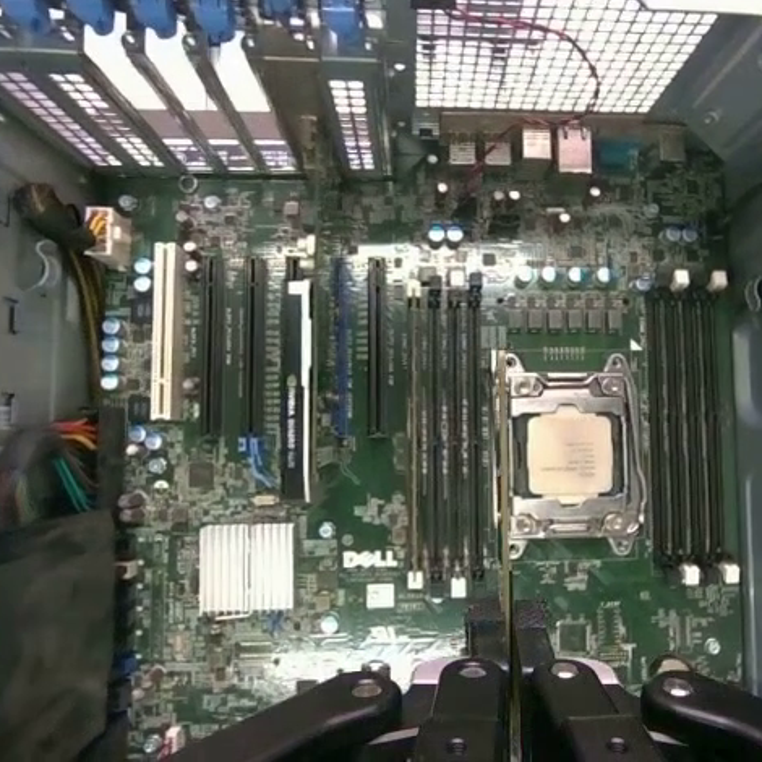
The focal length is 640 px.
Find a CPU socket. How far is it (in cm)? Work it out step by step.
Pixel: (574, 445)
Edge pixels: (573, 373), (577, 537)
Apparent size = √((577 - 573)² + (537 - 373)²) = 164 px
Physical size ≈ 8.3 cm
Distance = focal length × physical size / apparent size = 640 × 8.3 / 164 = 32.4 cm
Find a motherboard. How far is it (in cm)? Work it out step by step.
Pixel: (423, 396)
Edge pixels: (126, 467), (731, 433)
Apparent size = √((731 - 126)² + (467 - 433)²) = 606 px
Physical size ≈ 30.8 cm
Distance = focal length × physical size / apparent size = 640 × 30.8 / 606 = 32.5 cm
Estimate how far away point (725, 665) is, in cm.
32.8
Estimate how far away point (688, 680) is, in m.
0.109
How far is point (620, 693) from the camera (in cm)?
11.2
